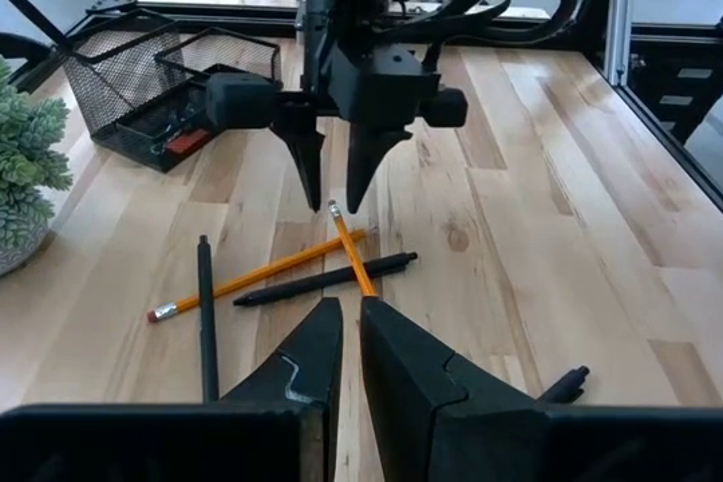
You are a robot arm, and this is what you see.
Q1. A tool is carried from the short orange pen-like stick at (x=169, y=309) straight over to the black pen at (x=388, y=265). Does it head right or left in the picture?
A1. right

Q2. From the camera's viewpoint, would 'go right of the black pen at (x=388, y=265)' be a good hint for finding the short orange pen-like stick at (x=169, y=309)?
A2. no

